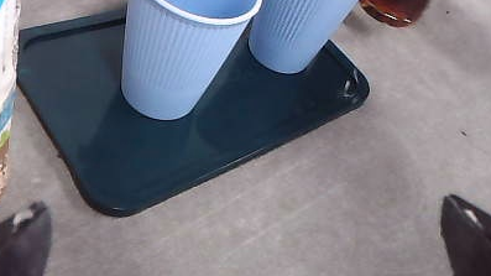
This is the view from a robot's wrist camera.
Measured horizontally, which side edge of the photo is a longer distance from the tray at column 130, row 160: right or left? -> right
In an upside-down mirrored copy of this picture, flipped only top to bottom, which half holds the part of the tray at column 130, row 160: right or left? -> left
